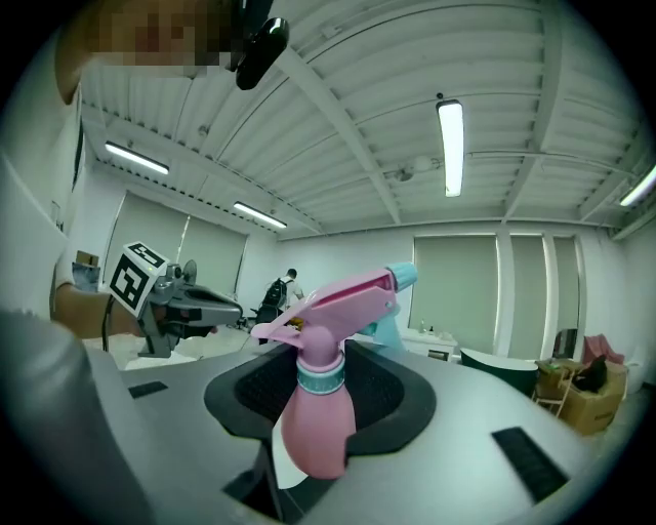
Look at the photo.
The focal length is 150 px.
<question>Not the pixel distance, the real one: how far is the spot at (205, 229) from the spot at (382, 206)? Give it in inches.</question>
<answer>159.0 in</answer>
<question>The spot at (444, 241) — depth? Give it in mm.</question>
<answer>2358 mm</answer>
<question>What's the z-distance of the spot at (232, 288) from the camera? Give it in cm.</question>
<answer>374.1 cm</answer>
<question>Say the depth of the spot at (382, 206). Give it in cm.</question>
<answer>253.1 cm</answer>
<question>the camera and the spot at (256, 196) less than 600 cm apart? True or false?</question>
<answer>True</answer>
